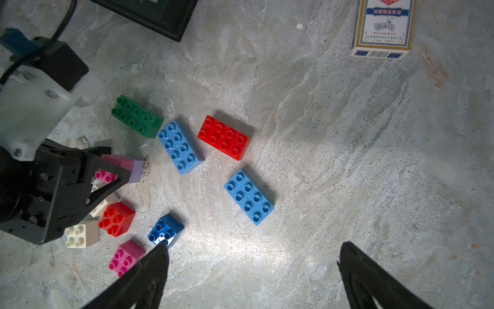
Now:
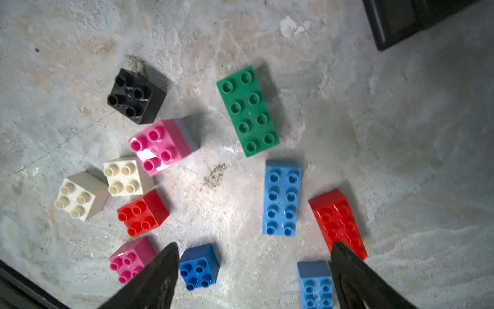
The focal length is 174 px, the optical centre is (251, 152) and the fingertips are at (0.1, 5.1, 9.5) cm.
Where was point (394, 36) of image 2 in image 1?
[175, 30]
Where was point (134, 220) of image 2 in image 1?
[110, 223]
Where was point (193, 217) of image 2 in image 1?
[149, 203]
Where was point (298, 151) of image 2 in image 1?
[177, 116]
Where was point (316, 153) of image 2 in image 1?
[188, 109]
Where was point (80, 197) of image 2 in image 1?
[77, 230]
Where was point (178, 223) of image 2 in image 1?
[143, 214]
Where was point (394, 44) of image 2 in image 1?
[182, 33]
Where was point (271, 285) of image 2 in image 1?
[224, 215]
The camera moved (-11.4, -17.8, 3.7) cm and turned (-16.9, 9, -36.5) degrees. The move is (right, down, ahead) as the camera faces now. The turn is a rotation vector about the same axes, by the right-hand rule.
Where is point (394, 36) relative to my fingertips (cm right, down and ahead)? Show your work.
Same point in image 1: (175, 30)
Lens distortion: small
Corrected for the turn = (175, 30) rotated by (16.9, -9, 36.5) degrees = (257, -126)
Parallax in y = -126 − 36 = -162 px
Pixels from centre = -126 − 152 = -278 px
Depth = (focal length × move down − pixels from centre × move ahead) / parallax = (174 × (-17.8) − (-278) × 3.7) / (-162) = (-3097.2 − (-1028.6)) / (-162) = -2068.6 / (-162) = 12.8 cm
Right of the camera ≈ 10.5 cm
Down from the camera ≈ -8.0 cm
From the fingertips = (right, down, depth) − fingertips = (10.5, -8.0, 12.8) − (0.1, 5.1, 9.5) = (10.4, -13.1, 3.3) cm
Between the fingers? no
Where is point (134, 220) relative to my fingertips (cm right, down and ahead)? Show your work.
Same point in image 1: (110, 223)
Lens distortion: small
Corrected for the turn = (110, 223) rotated by (16.9, -9, 36.5) degrees = (57, 57)
Parallax in y = 57 − 220 = -163 px
Pixels from centre = 57 − 152 = -95 px
Depth = (focal length × move down − pixels from centre × move ahead) / parallax = (174 × (-17.8) − (-95) × 3.7) / (-163) = (-3097.2 − (-351.5)) / (-163) = -2745.7 / (-163) = 16.8 cm
Right of the camera ≈ -11.3 cm
Down from the camera ≈ 6.2 cm
From the fingertips = (right, down, depth) − fingertips = (-11.3, 6.2, 16.8) − (0.1, 5.1, 9.5) = (-11.4, 1.1, 7.3) cm
Between the fingers? no
